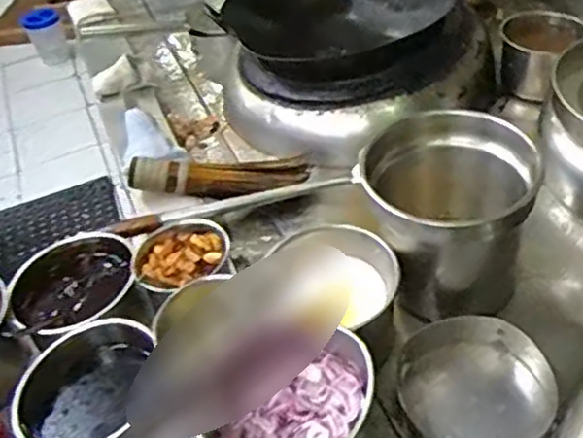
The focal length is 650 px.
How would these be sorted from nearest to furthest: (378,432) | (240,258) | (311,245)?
(378,432), (311,245), (240,258)

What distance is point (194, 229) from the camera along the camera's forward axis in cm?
94.1

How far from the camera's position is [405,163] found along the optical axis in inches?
36.14

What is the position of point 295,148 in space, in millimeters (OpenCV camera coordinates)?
(11, -135, 1201)

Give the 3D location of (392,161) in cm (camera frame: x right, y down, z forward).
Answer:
(14.6, -8.4, 91.8)

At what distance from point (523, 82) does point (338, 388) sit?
74.7 centimetres

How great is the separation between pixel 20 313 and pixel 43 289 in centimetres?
3.8

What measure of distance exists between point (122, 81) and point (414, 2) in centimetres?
62.0

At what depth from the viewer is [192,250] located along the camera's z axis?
89.7 cm

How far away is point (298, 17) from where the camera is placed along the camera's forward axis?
1.336m

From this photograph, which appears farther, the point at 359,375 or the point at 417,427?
the point at 417,427

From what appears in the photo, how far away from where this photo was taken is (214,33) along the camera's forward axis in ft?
4.983

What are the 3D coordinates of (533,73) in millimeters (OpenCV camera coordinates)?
(472, -281, 1182)

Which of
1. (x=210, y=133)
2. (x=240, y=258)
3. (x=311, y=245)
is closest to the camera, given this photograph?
(x=311, y=245)

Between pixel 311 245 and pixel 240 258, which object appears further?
pixel 240 258

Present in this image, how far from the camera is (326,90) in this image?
1162 mm

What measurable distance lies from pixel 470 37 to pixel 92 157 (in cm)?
183.9

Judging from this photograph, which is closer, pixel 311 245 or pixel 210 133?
pixel 311 245

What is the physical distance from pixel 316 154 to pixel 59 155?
1.817 meters

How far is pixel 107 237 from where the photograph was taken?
98.7 centimetres

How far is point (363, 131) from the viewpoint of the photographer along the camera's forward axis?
1.160m

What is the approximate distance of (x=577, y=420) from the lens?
715mm

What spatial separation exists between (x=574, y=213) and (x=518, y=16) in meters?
0.436
